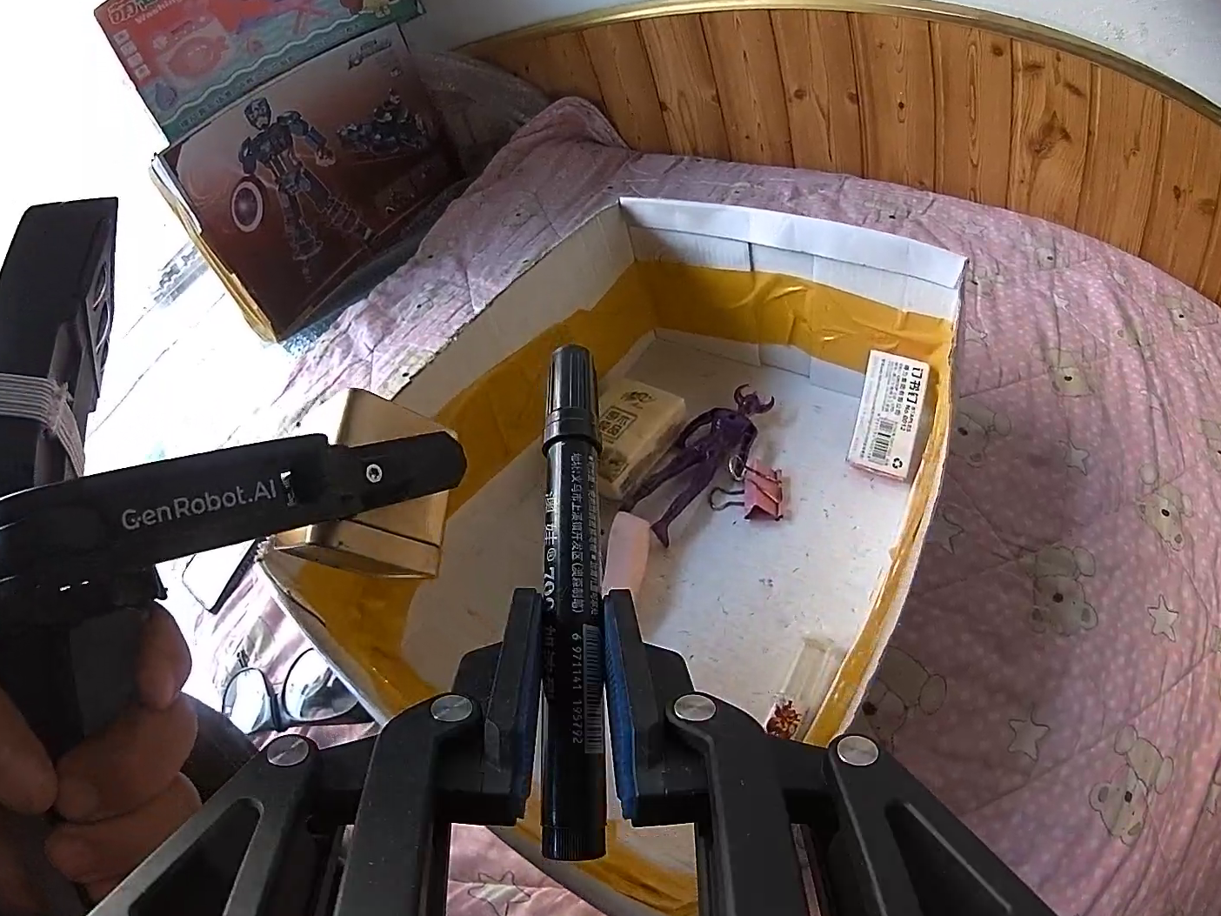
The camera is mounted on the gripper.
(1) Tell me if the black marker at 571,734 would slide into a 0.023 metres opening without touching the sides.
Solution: yes
